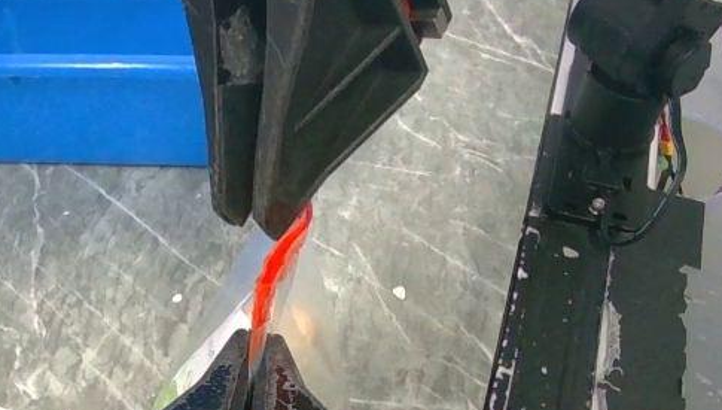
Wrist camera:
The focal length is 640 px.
**Camera-to-spot at pixel (243,237) range, in centimeters?**
48.7 cm.

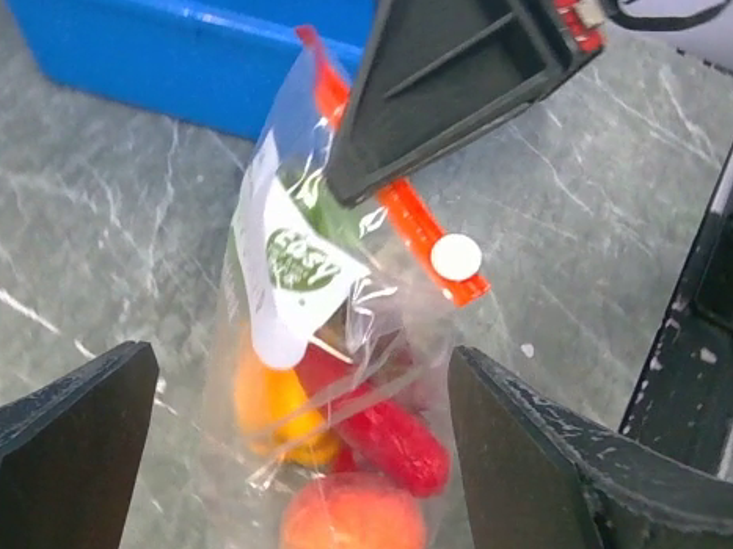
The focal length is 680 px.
**Camera-to-spot at pixel (667,220) range, in centimeters?**
56.4 cm.

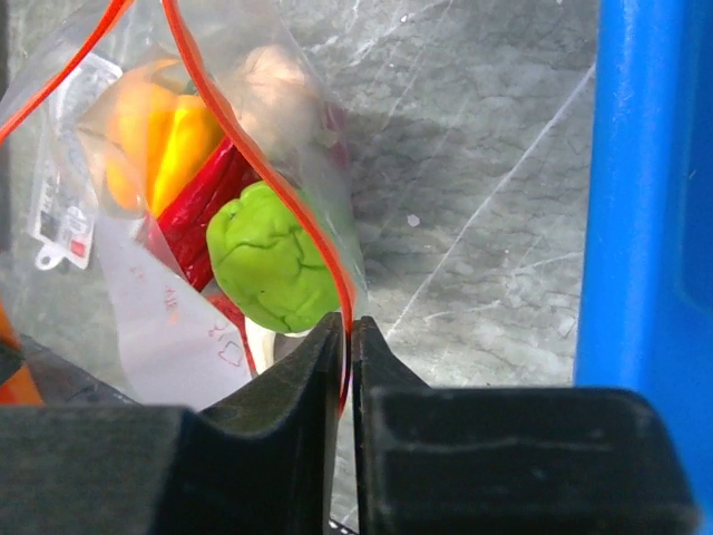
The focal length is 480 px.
**Camera-to-spot at pixel (705,27) range, in centimeters?**
20.2 cm.

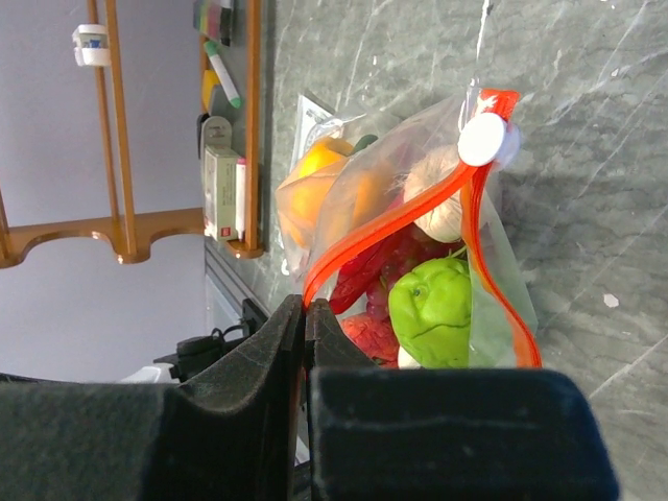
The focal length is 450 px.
**Camera-to-spot at pixel (483,395) range, in centimeters?**
3.3 cm.

